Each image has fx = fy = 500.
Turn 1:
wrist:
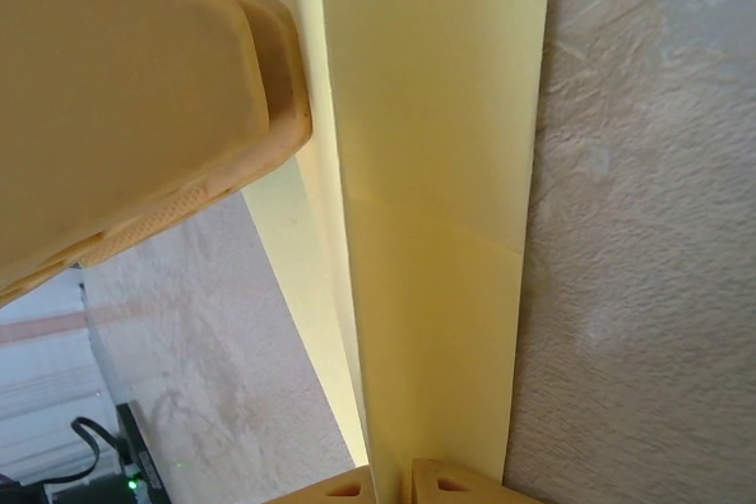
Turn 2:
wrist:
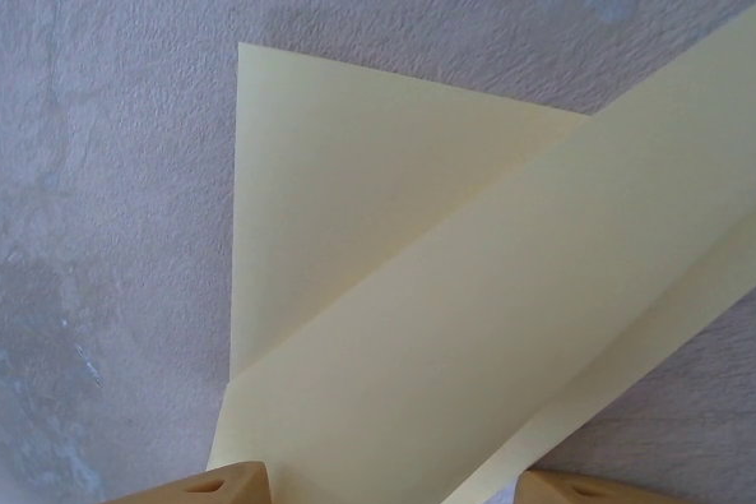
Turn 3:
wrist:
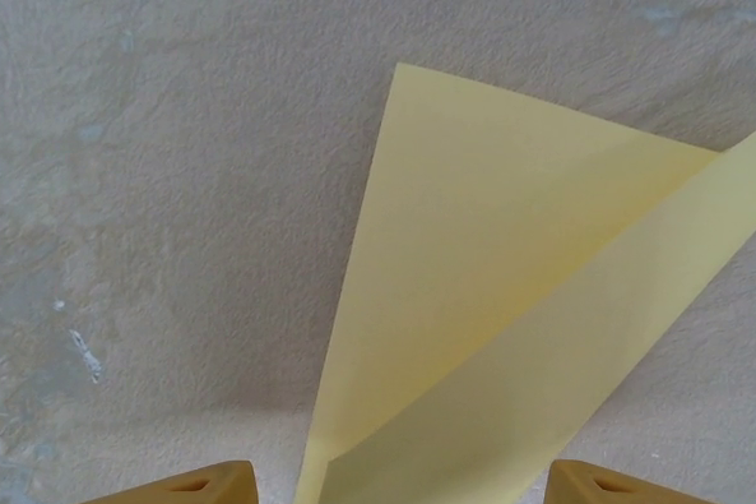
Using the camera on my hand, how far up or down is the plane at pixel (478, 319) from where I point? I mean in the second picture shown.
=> up: 3.5 centimetres
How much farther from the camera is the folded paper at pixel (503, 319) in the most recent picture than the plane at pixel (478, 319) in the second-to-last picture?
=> 2.8 centimetres
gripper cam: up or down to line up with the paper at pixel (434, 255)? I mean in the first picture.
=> up
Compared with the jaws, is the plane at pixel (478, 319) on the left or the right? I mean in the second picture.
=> right
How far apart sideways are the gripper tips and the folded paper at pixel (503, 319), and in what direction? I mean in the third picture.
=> right: 2.1 centimetres
